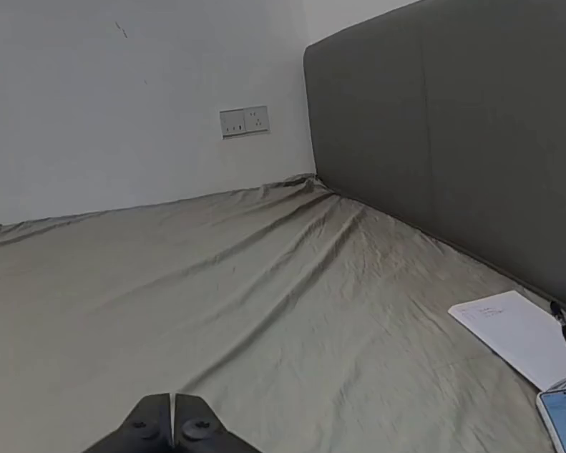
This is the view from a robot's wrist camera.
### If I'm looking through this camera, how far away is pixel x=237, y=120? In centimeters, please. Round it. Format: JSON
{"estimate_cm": 144}

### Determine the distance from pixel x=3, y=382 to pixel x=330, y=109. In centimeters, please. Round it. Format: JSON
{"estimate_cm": 115}

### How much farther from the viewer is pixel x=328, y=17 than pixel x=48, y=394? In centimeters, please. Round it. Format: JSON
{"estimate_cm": 83}

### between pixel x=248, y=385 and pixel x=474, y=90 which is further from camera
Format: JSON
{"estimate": "pixel x=474, y=90"}

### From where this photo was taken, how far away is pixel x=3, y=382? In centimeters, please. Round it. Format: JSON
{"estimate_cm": 44}

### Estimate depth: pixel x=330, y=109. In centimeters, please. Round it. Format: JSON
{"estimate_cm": 127}

